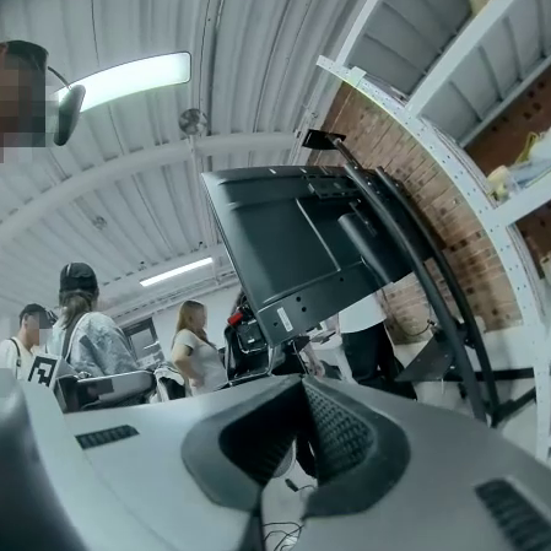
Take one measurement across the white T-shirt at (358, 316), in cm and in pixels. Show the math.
True span: about 30.5 cm
Endpoints: (339, 326), (380, 306)
Apparent span = sqrt((380 - 339)^2 + (326 - 306)^2) = 46 px
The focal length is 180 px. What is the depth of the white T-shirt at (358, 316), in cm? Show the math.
Distance = focal length * true span / apparent span = 180 * 30.5 / 46 = 119.3 cm
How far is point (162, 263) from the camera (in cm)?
285.8
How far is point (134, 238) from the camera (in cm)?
202.4
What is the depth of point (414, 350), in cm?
153.0
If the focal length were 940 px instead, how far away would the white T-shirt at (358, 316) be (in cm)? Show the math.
Distance = focal length * true span / apparent span = 940 * 30.5 / 46 = 623.3 cm
